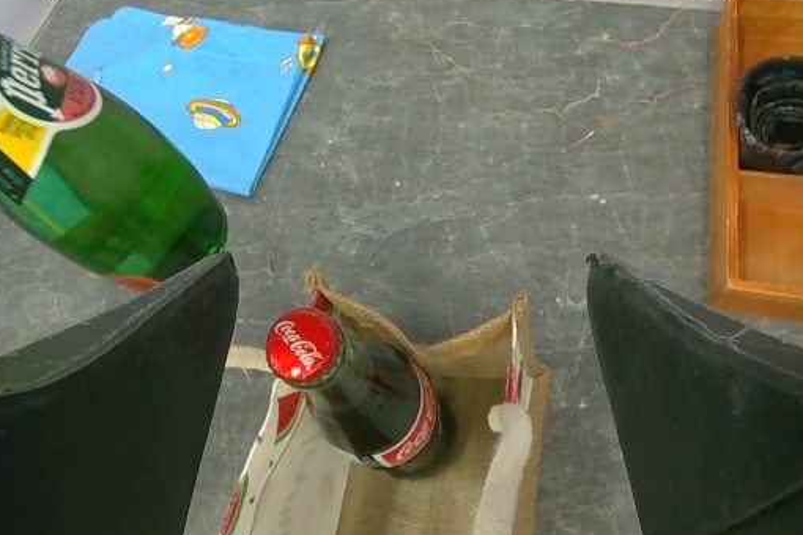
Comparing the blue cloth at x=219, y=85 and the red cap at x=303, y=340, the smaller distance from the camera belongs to the red cap.
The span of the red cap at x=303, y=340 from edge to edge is 2.6 cm.
